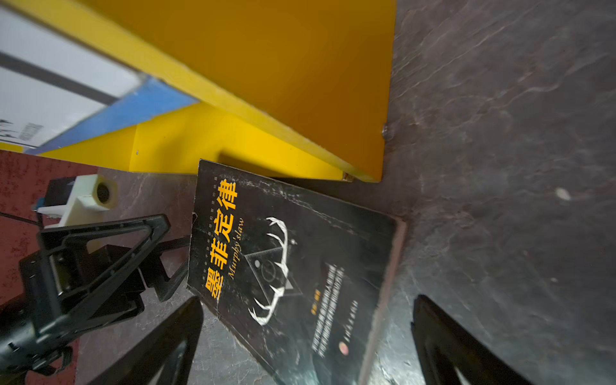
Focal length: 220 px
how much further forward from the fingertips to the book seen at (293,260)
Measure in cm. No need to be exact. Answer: 7 centimeters.
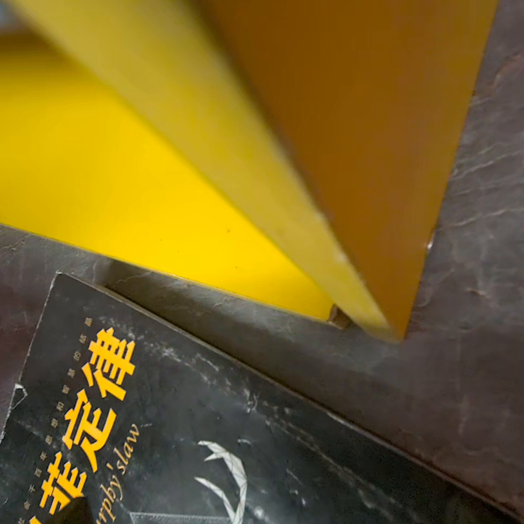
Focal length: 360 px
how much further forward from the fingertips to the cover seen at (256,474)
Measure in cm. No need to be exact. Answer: 3 centimeters.
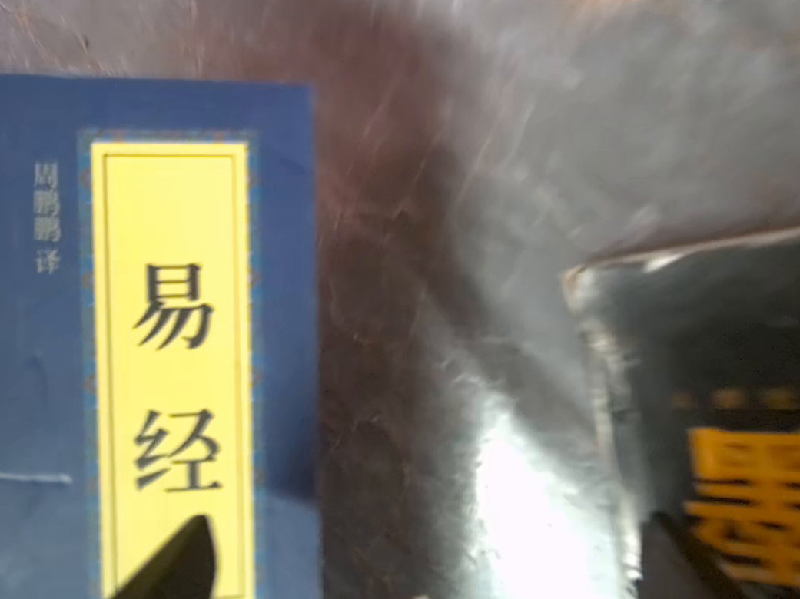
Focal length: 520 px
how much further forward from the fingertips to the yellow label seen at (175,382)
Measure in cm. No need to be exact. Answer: 2 centimeters.
